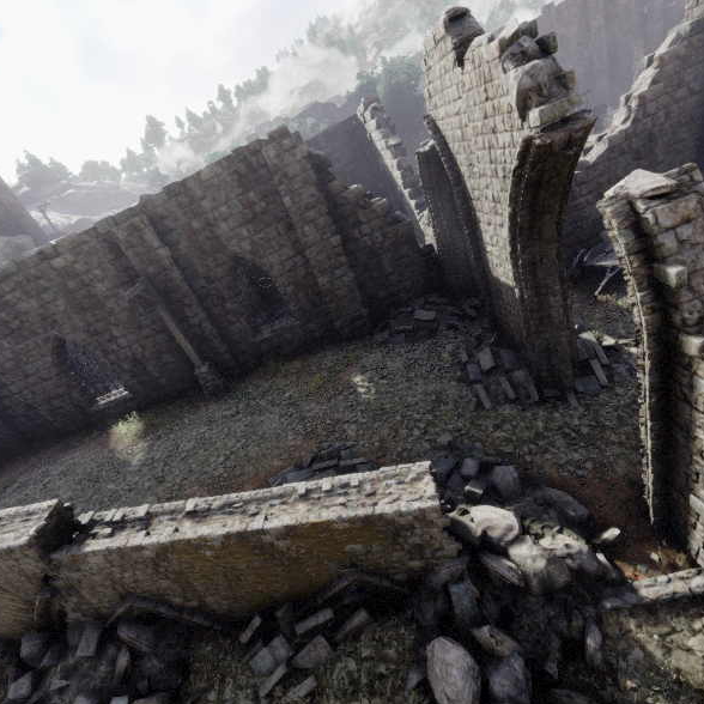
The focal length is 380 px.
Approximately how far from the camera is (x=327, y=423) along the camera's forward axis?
10626mm

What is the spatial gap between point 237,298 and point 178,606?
10216mm

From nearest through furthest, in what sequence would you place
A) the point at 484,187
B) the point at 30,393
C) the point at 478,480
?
the point at 478,480
the point at 484,187
the point at 30,393

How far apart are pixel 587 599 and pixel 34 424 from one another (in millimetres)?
19449

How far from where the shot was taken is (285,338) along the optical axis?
1511 cm

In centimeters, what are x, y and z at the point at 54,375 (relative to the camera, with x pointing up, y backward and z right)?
(-91, -1473, -1158)

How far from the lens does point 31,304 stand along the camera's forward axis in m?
13.6

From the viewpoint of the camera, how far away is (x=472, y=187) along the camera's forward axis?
891 centimetres

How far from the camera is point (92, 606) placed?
6728 millimetres

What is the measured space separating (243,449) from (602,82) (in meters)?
58.5

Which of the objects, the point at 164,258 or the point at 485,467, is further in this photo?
the point at 164,258

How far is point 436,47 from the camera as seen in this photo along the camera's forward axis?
789cm

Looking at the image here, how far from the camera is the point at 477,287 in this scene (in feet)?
45.9

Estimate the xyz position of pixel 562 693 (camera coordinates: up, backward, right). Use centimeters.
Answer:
(-473, -520, 290)

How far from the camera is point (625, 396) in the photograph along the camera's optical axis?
835 centimetres

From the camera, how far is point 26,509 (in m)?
6.40

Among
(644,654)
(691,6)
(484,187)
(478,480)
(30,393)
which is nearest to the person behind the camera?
(644,654)

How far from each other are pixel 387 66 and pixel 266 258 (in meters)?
34.6

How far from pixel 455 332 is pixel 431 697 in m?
9.52

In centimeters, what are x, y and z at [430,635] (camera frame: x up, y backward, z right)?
(-455, -605, 126)

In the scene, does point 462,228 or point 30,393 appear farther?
point 30,393

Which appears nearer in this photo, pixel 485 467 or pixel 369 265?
pixel 485 467

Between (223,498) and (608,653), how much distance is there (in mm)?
6347
